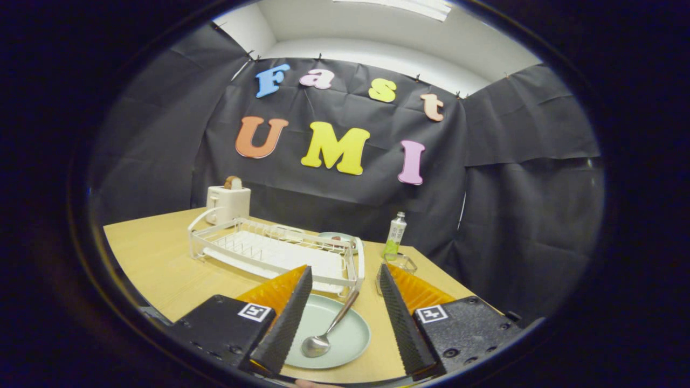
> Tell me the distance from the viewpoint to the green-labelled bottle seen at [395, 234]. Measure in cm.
59.4 centimetres
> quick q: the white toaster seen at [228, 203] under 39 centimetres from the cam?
Nope
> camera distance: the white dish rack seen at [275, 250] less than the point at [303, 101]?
Yep
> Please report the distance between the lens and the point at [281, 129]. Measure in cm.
85.3 centimetres
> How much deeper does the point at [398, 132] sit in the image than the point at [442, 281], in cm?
52.9 centimetres
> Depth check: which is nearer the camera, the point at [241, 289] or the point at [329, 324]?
The point at [329, 324]
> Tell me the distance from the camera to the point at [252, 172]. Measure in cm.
83.8 centimetres
